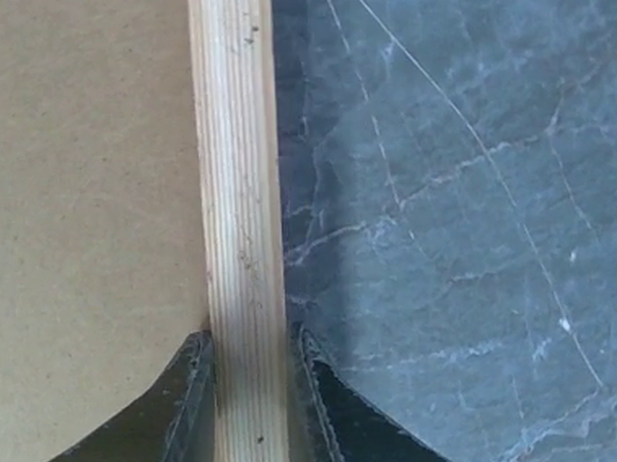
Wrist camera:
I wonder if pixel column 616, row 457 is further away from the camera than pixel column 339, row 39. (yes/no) yes
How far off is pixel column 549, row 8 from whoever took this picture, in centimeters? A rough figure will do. 16
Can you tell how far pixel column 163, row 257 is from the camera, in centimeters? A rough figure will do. 16
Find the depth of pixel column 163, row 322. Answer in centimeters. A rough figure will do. 16
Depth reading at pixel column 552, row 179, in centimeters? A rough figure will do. 16
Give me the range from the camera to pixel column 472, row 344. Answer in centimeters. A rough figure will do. 17
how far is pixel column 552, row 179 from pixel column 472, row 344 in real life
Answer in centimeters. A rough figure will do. 4
